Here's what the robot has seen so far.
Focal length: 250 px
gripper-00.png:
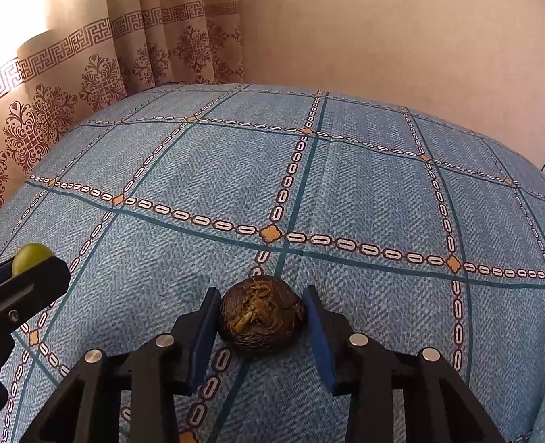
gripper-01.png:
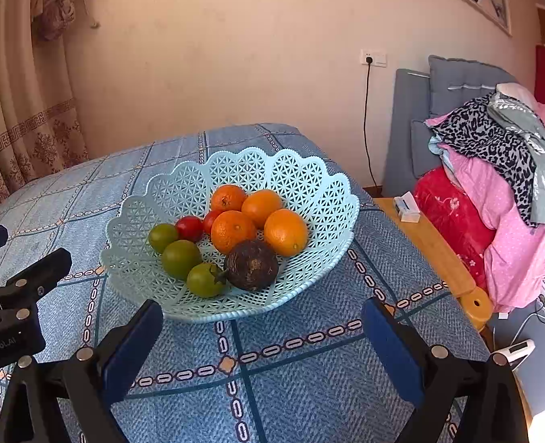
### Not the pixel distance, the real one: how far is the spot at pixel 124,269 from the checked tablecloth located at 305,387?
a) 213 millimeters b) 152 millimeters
b

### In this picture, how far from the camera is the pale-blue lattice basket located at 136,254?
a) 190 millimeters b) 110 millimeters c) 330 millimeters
a

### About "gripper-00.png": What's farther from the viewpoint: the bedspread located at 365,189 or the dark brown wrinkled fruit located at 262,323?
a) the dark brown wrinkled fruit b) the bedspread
b

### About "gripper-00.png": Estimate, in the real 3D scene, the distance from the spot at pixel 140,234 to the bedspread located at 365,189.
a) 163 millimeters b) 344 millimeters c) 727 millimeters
a

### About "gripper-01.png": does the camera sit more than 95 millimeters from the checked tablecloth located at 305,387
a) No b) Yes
b

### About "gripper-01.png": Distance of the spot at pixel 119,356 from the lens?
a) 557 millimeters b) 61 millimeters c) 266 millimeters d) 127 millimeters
b

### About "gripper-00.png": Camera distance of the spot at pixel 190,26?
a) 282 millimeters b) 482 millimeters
b

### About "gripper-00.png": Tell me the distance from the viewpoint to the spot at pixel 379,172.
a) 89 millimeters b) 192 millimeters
b

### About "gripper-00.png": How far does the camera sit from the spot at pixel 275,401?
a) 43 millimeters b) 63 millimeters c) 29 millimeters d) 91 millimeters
d

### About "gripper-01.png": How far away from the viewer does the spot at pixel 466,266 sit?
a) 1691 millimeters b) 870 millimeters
b

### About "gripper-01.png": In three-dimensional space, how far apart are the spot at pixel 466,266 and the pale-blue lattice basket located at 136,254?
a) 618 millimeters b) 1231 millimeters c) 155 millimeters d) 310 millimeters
b

